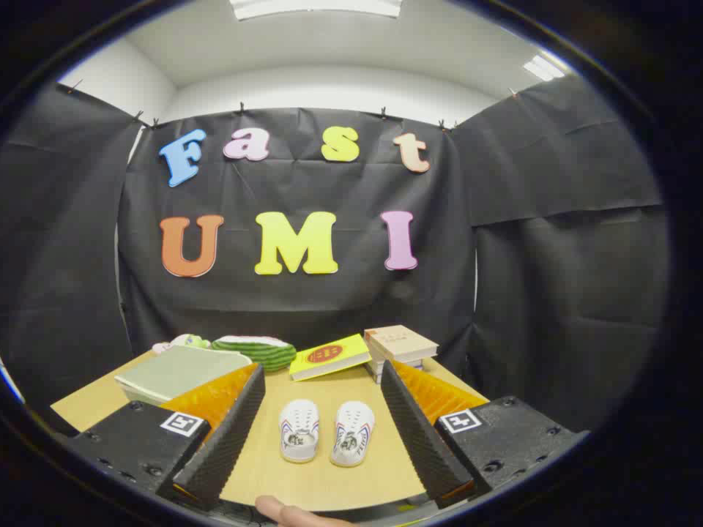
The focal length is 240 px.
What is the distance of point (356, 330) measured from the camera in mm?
1029

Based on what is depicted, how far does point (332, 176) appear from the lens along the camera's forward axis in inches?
40.32

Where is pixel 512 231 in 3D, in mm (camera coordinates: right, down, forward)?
(758, -168, 895)

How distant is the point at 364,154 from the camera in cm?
105.6

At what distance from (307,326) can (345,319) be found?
172 mm

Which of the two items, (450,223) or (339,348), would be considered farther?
(450,223)

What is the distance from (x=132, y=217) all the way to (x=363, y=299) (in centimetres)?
128.1

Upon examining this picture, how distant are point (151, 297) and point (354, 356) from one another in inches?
39.49

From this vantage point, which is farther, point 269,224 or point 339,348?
point 269,224

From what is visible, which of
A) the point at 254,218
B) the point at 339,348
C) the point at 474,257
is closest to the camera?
the point at 339,348

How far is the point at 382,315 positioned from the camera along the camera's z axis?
3.454 ft

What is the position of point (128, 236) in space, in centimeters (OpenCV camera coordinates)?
(-113.4, -16.8, 79.0)

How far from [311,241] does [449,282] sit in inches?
27.74

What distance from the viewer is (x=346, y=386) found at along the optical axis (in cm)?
66.1

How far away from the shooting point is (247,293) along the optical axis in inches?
37.22

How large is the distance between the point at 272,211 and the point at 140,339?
108.1 centimetres

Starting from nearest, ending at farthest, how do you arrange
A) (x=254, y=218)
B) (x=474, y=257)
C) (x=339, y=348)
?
(x=339, y=348) → (x=254, y=218) → (x=474, y=257)

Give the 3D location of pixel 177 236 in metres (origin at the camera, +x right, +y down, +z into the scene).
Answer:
(-0.820, -0.156, 0.893)

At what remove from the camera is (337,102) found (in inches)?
40.69

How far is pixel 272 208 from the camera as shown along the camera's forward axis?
97.6 cm

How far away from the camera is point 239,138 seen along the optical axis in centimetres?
95.3

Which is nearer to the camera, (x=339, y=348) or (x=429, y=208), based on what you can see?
(x=339, y=348)

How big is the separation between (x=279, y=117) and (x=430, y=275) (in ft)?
4.005
